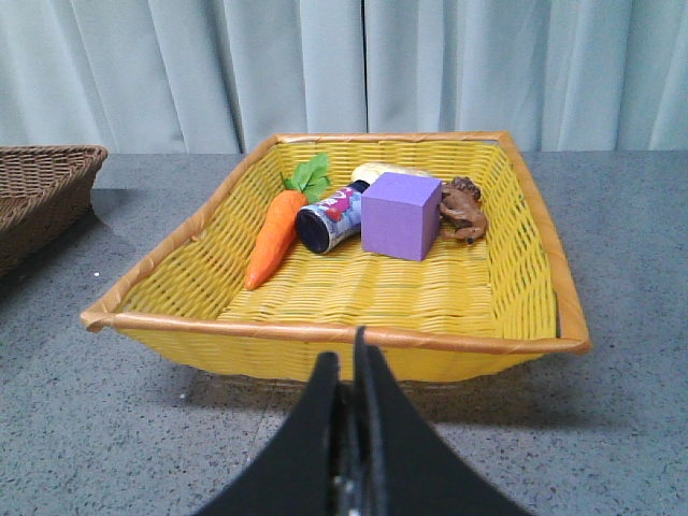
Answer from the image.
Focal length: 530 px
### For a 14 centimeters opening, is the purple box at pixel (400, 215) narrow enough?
yes

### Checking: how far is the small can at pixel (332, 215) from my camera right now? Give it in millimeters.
495

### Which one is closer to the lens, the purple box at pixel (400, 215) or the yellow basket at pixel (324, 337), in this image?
yellow basket

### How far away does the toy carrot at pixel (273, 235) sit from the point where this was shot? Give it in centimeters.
49.2

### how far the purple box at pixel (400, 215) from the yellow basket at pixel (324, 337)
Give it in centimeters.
20.5

